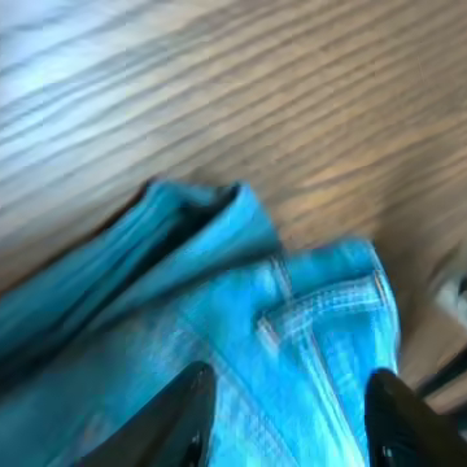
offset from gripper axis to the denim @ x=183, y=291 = Left by 4.2 centimetres / down by 2.0 centimetres
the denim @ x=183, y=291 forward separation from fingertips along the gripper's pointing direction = 6.8 centimetres
